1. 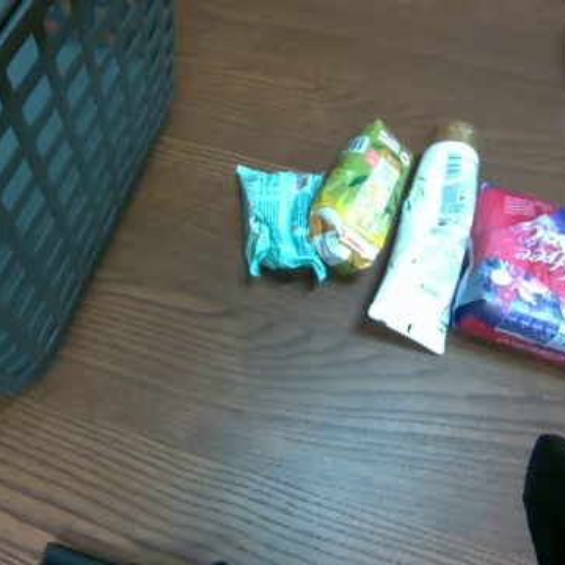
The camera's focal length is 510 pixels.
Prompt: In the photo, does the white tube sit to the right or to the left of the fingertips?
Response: right

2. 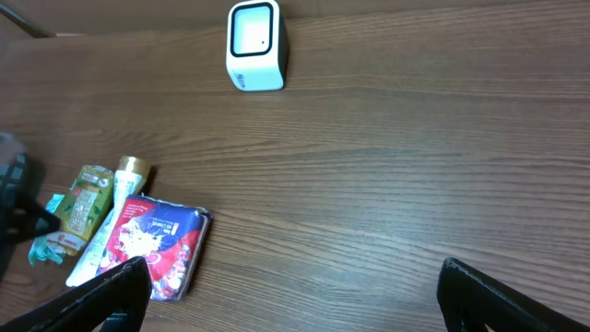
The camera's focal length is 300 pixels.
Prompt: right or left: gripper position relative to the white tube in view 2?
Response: right

